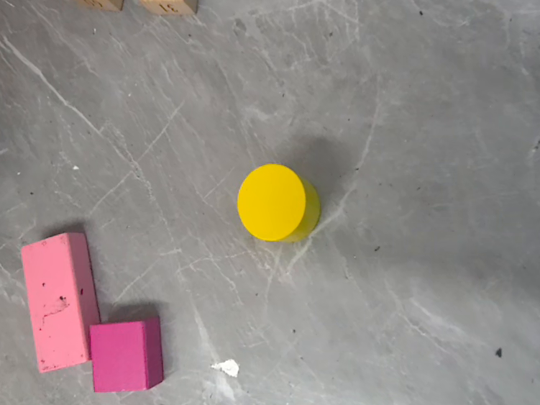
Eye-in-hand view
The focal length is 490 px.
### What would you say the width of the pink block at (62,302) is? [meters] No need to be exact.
0.03

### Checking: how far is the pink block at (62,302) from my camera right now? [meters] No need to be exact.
0.24

